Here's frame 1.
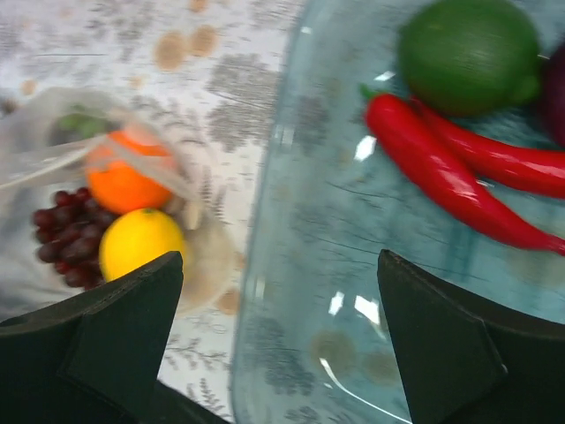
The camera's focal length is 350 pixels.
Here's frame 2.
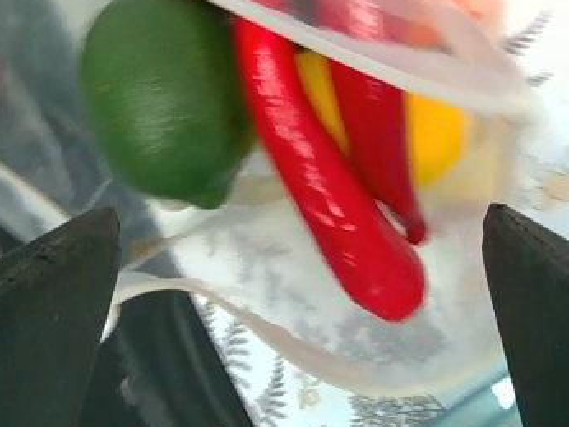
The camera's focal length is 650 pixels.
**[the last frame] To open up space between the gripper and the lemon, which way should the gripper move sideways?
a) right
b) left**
b)

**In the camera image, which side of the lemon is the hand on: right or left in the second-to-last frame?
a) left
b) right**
b)

